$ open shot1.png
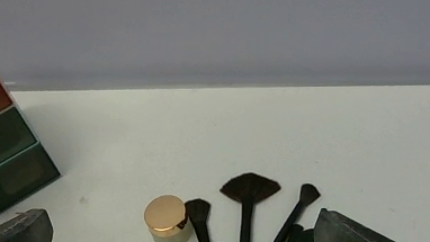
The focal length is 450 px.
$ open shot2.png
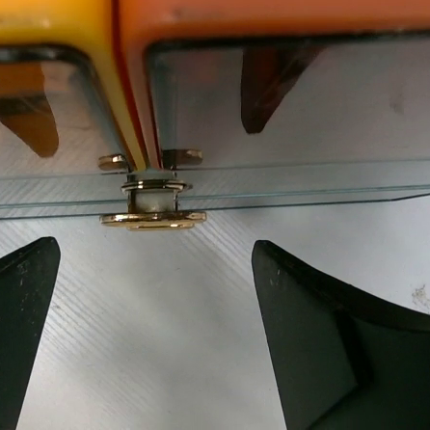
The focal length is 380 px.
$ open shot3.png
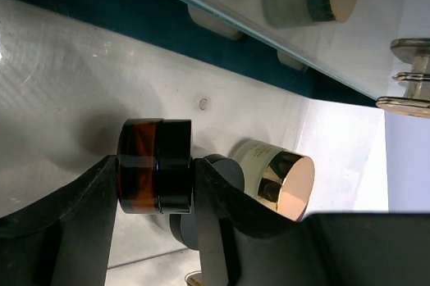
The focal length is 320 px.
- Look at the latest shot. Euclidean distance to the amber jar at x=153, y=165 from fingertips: 0.016 m.
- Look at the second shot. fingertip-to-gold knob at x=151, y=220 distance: 0.016 m.
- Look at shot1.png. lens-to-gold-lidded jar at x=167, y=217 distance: 0.572 m.
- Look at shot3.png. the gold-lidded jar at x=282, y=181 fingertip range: 0.113 m.
